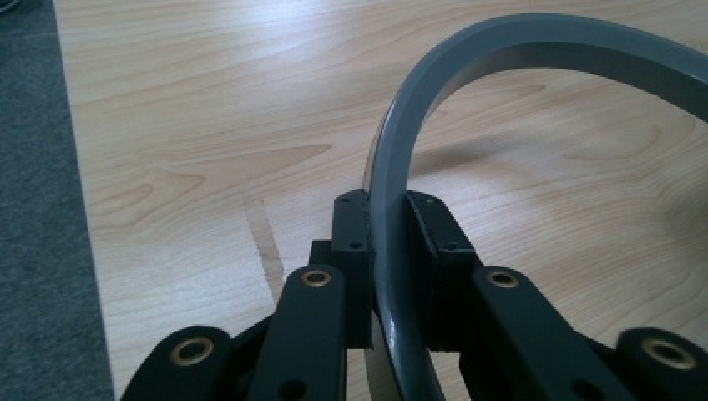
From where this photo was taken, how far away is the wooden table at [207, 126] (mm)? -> It's 204 mm away.
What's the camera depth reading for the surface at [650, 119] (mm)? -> Estimated at 277 mm.
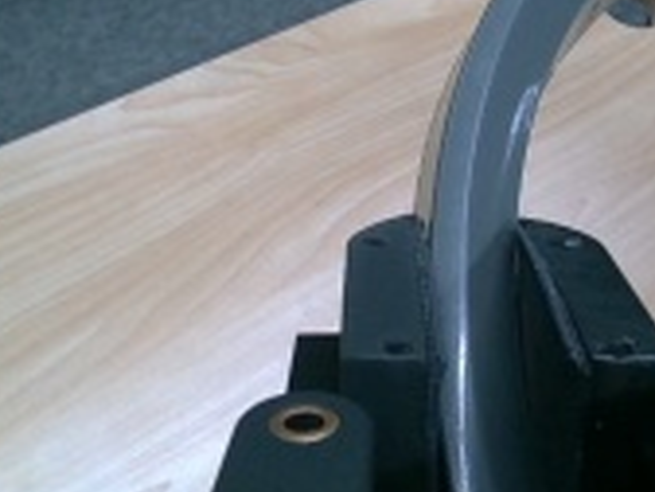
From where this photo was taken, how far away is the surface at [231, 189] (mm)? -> It's 453 mm away.
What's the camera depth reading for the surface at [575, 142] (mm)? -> Estimated at 501 mm.
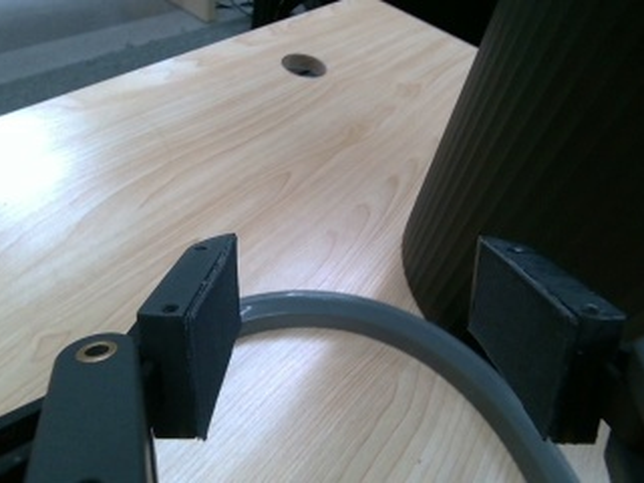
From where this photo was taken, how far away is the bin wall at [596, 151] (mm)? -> It's 164 mm away.
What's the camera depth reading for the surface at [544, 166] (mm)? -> Estimated at 184 mm.
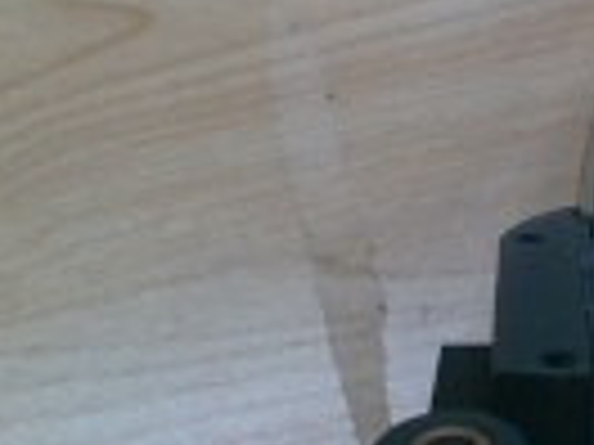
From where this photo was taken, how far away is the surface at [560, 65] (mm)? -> It's 164 mm away.
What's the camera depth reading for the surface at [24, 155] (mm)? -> Estimated at 162 mm.
